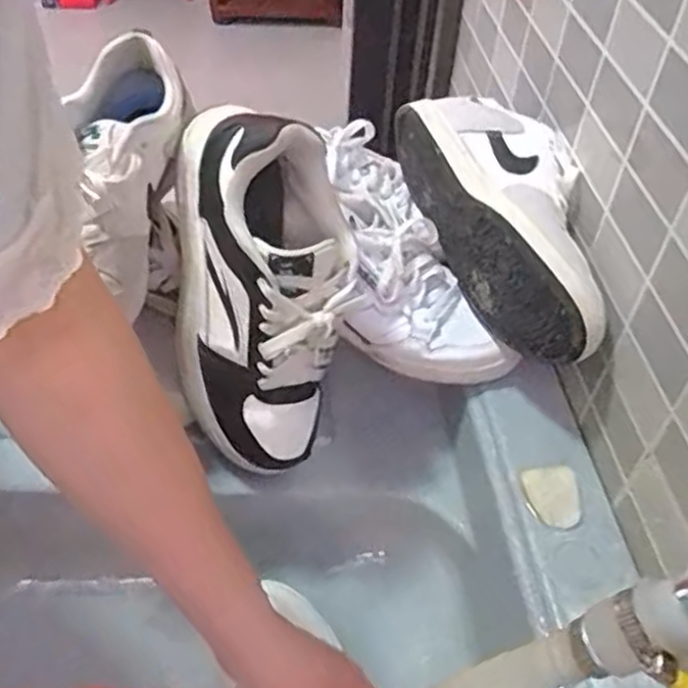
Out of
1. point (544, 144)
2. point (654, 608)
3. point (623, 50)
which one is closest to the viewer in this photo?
point (654, 608)

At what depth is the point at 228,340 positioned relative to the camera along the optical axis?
516mm

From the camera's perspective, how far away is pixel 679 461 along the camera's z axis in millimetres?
435

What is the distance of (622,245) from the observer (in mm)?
486

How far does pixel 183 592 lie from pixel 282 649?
75 millimetres

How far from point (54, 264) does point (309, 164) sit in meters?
0.214

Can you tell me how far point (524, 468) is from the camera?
1.729 ft

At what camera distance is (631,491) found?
491mm

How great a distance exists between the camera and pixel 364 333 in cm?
58.0

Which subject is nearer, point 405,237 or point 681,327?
point 681,327

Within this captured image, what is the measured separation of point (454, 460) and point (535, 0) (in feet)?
1.288

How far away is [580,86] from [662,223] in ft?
0.490

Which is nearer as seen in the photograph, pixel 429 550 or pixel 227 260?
pixel 227 260

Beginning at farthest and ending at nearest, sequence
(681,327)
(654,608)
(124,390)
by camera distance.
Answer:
(681,327) → (124,390) → (654,608)

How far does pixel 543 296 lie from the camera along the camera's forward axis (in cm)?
48.9

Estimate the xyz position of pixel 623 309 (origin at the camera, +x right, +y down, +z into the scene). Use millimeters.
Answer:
(190, -23, 489)

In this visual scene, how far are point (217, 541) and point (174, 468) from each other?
57 millimetres

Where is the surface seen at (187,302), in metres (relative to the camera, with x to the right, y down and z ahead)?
(-0.117, -0.031, 0.537)

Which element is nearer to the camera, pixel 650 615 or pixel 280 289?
pixel 650 615

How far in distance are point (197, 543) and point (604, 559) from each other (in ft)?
0.904

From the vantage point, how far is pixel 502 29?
0.678 metres

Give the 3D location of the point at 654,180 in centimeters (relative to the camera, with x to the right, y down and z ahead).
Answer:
(19.0, -10.0, 44.1)

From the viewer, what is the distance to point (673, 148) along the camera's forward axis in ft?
1.380
